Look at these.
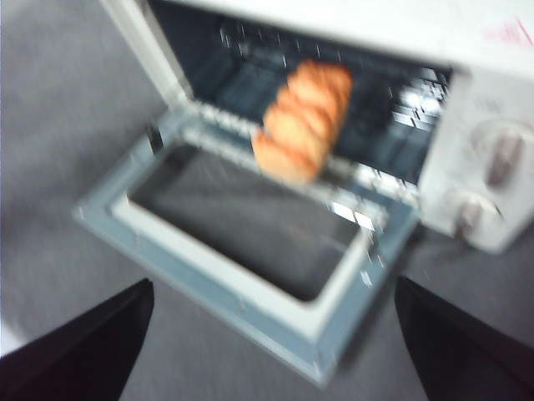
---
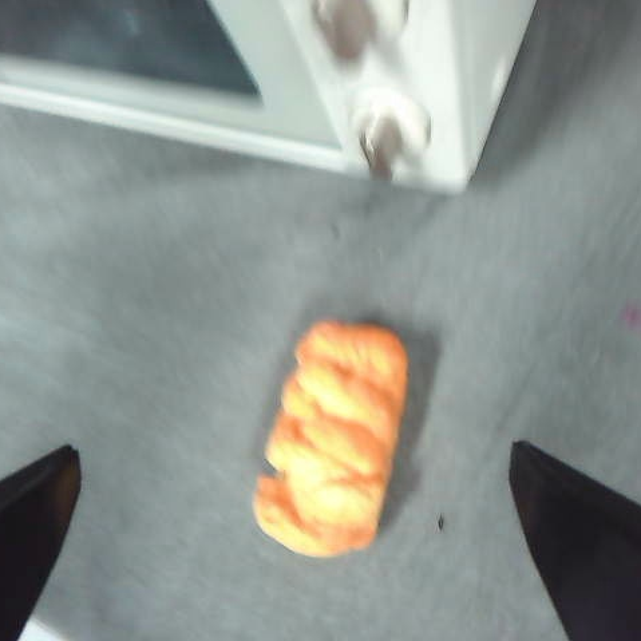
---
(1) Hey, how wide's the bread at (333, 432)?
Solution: Somewhere near 5.8 cm.
